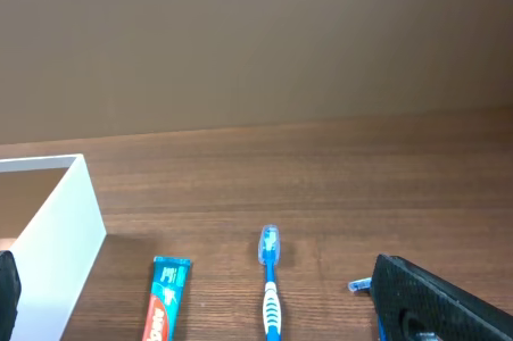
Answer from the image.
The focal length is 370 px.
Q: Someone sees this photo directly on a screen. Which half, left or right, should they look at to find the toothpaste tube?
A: Left.
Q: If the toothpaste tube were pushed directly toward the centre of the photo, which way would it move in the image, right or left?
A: Right.
